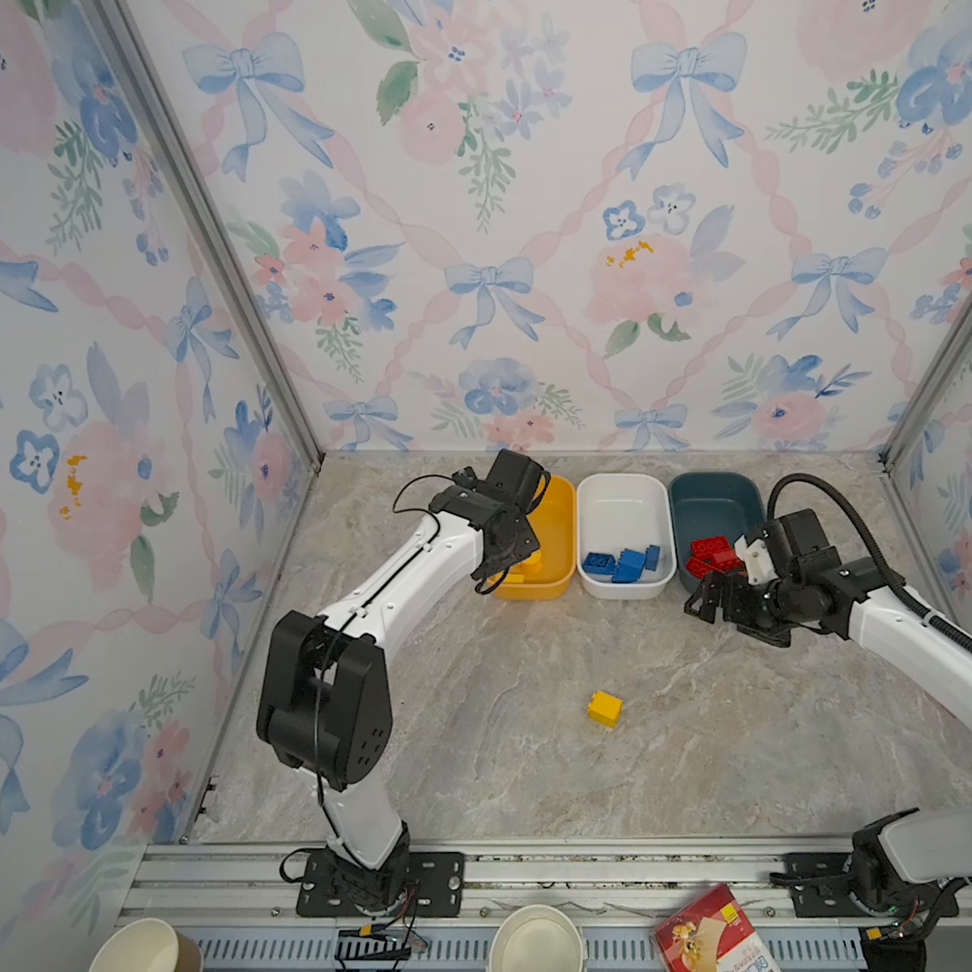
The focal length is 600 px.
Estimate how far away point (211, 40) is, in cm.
73.6
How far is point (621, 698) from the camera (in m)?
0.896
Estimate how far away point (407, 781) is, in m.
0.837
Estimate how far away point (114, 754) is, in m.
0.721
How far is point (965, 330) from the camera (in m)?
1.009
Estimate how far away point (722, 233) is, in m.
0.930
